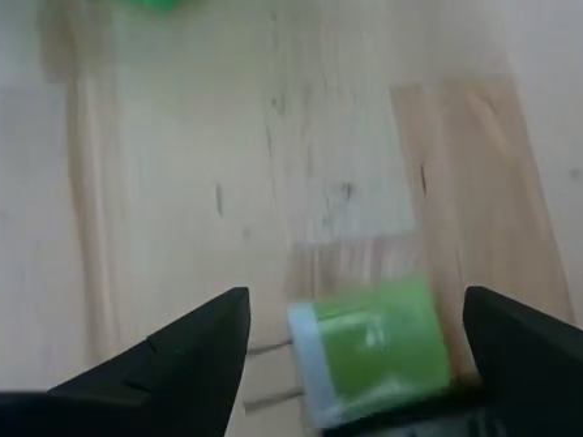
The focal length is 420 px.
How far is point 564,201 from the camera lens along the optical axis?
0.126 meters

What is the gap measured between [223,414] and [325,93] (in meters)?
0.097

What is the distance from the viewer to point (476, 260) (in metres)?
0.123

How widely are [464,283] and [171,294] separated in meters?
0.085

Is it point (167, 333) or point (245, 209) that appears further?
point (245, 209)

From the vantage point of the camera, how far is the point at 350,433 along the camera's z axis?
105mm

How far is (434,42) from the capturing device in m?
0.139

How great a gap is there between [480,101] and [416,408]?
0.097 m

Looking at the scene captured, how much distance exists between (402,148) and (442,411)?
0.076 m

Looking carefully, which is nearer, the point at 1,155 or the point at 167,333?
the point at 167,333

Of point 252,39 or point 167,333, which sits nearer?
point 167,333

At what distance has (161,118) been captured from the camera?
134 millimetres

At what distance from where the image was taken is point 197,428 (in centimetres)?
7.3

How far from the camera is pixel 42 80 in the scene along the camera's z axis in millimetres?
138

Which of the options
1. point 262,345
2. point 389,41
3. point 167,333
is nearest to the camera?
point 167,333

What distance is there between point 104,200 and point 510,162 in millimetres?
125

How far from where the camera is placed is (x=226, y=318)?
87 mm

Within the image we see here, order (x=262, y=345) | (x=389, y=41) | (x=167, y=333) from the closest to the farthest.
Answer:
1. (x=167, y=333)
2. (x=262, y=345)
3. (x=389, y=41)

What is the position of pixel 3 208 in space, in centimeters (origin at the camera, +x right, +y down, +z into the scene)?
(-8.4, -0.3, 12.9)

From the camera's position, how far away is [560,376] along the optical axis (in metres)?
0.067

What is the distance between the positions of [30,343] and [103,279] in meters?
0.025

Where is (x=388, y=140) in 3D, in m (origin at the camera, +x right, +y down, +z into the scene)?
(0.030, -0.025, 0.132)

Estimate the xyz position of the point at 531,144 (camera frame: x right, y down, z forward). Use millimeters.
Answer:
(77, -24, 131)
